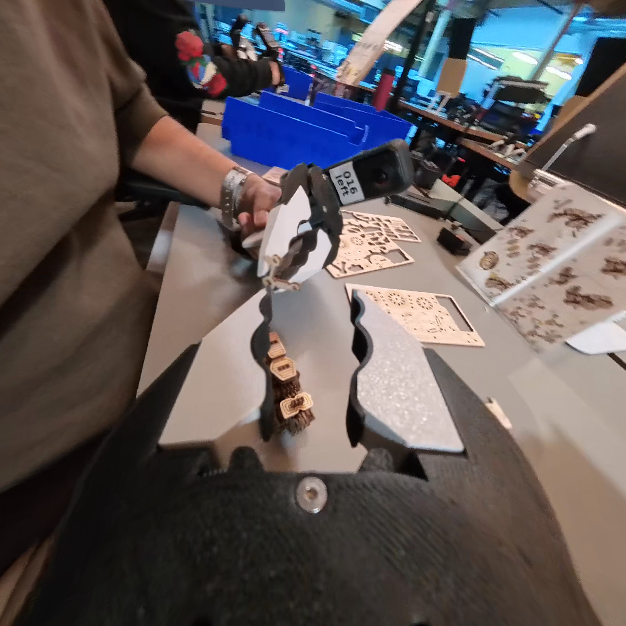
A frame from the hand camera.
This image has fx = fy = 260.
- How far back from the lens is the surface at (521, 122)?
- 101.2 inches
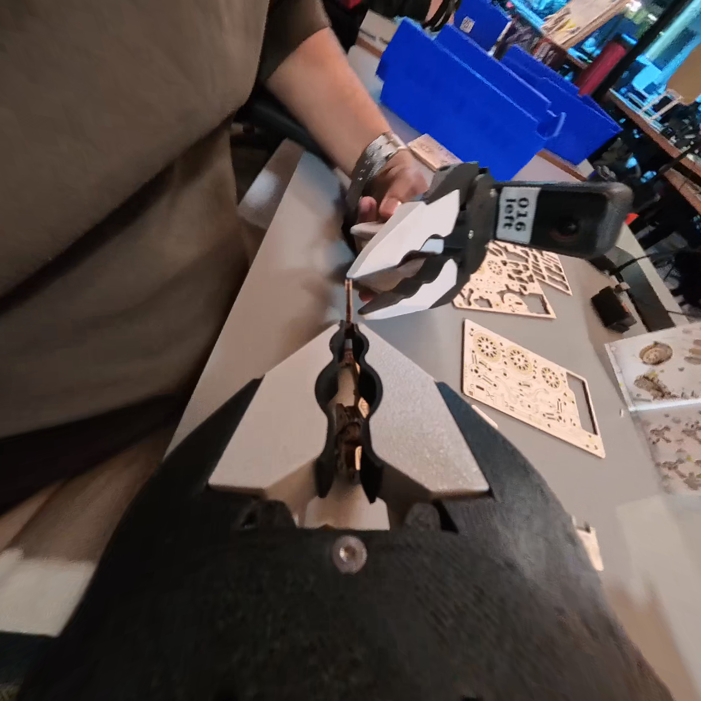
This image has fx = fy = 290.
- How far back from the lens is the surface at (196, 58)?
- 5.1 inches
